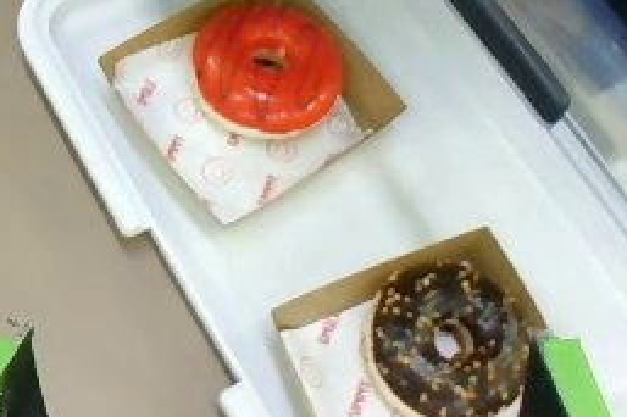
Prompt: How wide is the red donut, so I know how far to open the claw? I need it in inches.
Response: Best guess: 3.5 inches.

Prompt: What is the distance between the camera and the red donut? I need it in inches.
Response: Roughly 20.8 inches.

